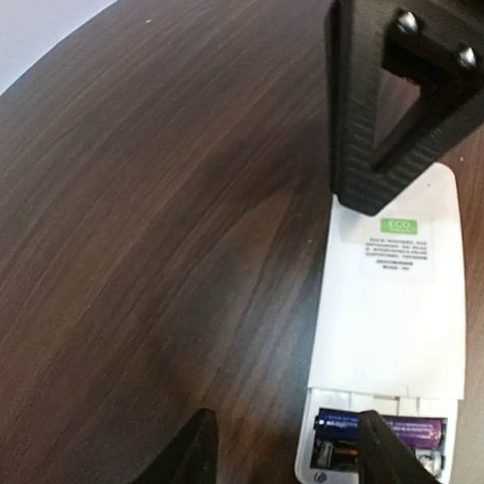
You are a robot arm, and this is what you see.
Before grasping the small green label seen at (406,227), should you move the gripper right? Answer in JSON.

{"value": true}

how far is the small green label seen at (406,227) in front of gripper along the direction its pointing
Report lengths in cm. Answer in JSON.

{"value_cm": 5.8}

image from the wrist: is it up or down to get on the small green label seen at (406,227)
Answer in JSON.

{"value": "up"}

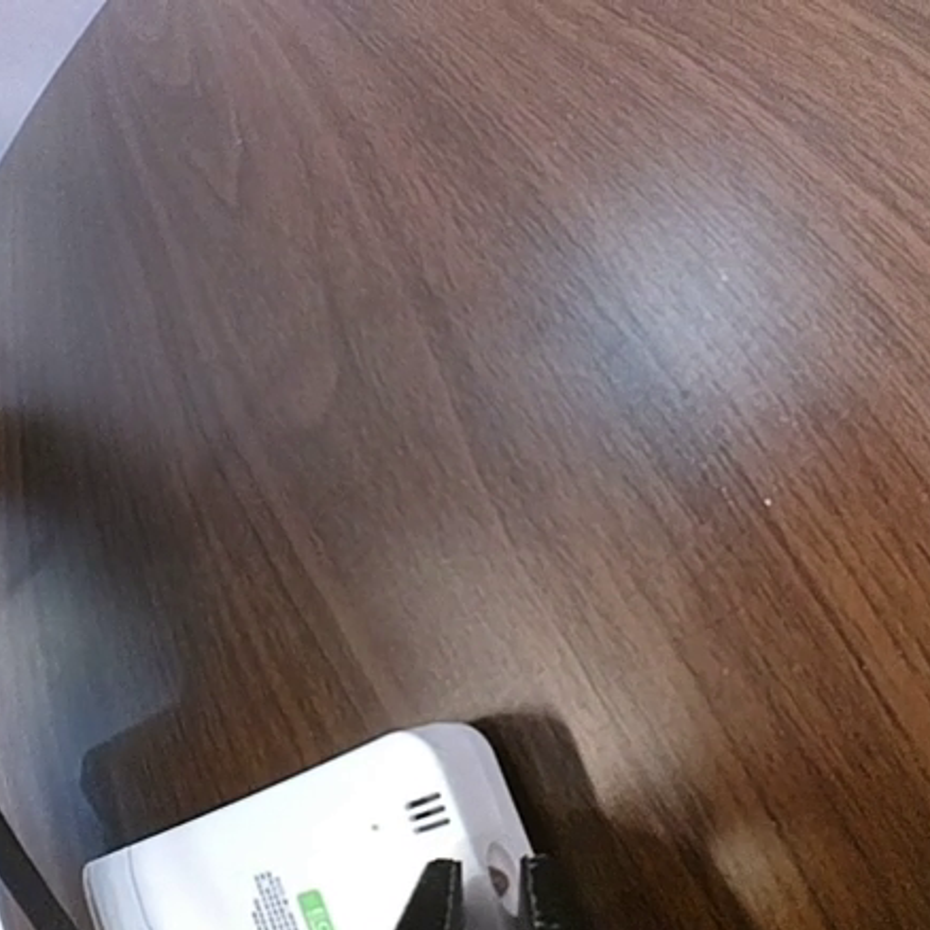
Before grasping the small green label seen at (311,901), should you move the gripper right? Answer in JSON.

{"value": false}

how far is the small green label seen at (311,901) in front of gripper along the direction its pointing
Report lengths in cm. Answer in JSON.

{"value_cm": 1.1}

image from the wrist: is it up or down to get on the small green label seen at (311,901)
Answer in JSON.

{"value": "down"}

